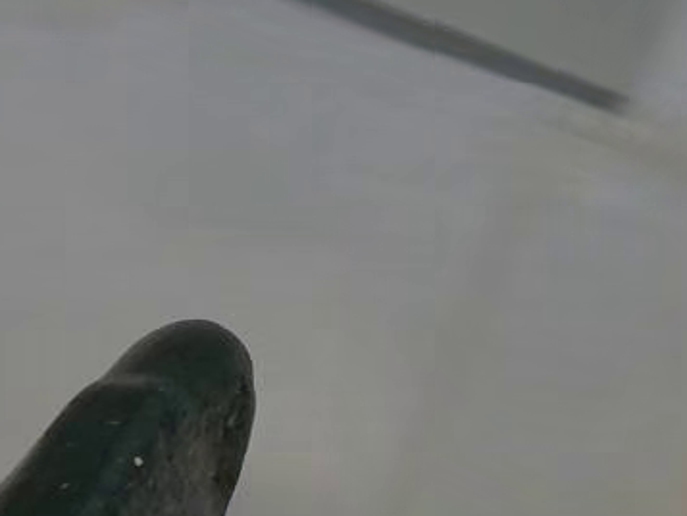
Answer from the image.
- Compare the spot at pixel x=455, y=432 with the spot at pixel x=154, y=503: which one is closer to the camera?
- the spot at pixel x=154, y=503
- Tell me how far into the scene the spot at pixel x=476, y=77 sits, measured from the camera. Answer in mm.
- roughly 379 mm
- Is the spot at pixel x=397, y=484 nearer to the camera than the spot at pixel x=420, y=251, or the other way round?
- the spot at pixel x=420, y=251
- What's the camera depth reading for the spot at pixel x=251, y=14? Answer in mm.
- roughly 375 mm
- From the spot at pixel x=397, y=484, how far is the spot at pixel x=251, y=14? Answer in mm.
- roughly 280 mm
- So how far is the spot at pixel x=476, y=77 from the spot at pixel x=154, y=503? Answer in mm.
- roughly 332 mm
